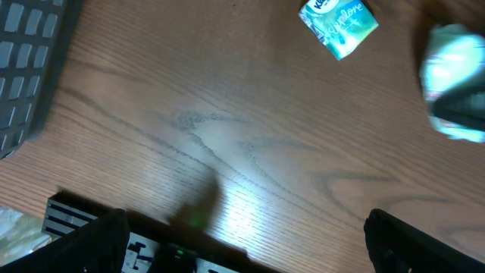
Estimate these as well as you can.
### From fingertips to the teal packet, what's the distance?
Measured at the fingertips, my distance to the teal packet is 26.0 cm.

